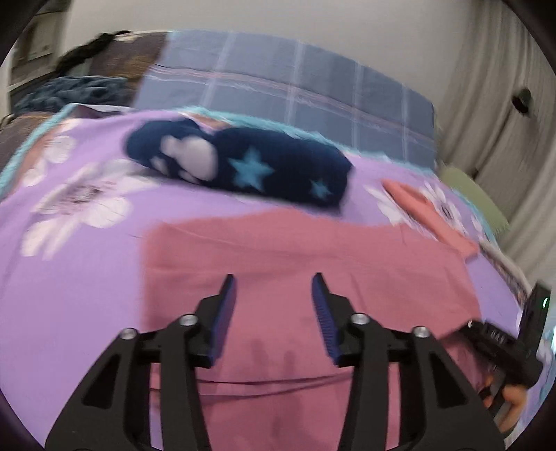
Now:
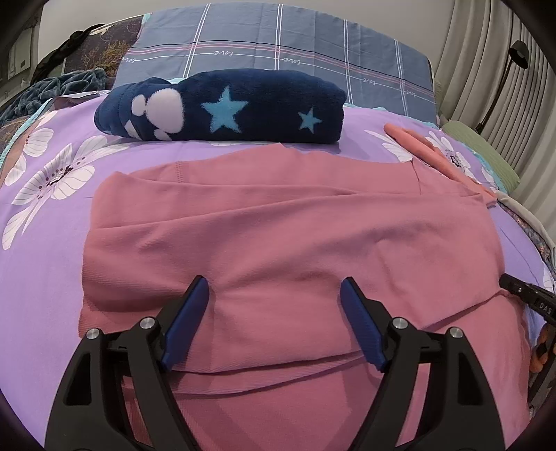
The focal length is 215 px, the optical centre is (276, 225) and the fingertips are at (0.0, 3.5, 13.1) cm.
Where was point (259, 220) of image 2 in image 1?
[279, 276]
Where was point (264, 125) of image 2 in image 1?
[282, 188]
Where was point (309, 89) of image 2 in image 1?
[322, 160]
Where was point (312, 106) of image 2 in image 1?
[322, 176]
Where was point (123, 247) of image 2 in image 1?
[174, 284]
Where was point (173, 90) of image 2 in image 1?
[204, 141]
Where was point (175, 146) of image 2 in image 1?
[205, 197]
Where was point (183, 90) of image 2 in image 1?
[214, 143]
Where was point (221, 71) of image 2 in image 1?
[249, 131]
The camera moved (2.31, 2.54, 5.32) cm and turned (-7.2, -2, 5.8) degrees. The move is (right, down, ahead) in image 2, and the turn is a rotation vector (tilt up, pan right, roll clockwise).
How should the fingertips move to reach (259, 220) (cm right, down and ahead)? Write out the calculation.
In image 1: (279, 276)
Lens distortion: small
Without the rotation = (279, 276) rotated by (7.2, 2, -5.8) degrees = (290, 247)
Shift in x = 290 - 259 = 31 px
Pixels from centre = 290 - 276 = 14 px
Depth = (focal length × move right - pixels from centre × move ahead) / shift = (215 × 2.31 - 14 × 5.32) / 31 = (496.65 - 74.48) / 31 = 422.17 / 31 = 13.6 cm
Right of the camera = (x - centre x) × depth / focal length = (259 - 276) × 13.6 / 215 = -1.1 cm
Down from the camera = (y - centre y) × depth / focal length = (220 - 225) × 13.6 / 215 = -0.3 cm
Offset = (right, down, depth) - fingertips = (-1.1, -0.3, 13.6) - (0.0, 3.5, 13.1) = (-1.1, -3.8, 0.5) cm
If I closed now, would that point be between the fingertips? no
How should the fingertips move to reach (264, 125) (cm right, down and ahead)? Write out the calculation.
In image 1: (282, 188)
Lens distortion: too large to triangulate
Depth by eye ≈ 21.5 cm
Right of the camera ≈ -1.2 cm
Down from the camera ≈ -10.9 cm
Offset = (right, down, depth) - fingertips = (-1.2, -10.9, 21.5) - (0.0, 3.5, 13.1) = (-1.2, -14.4, 8.4) cm
If I closed now, would that point be between the fingertips? no
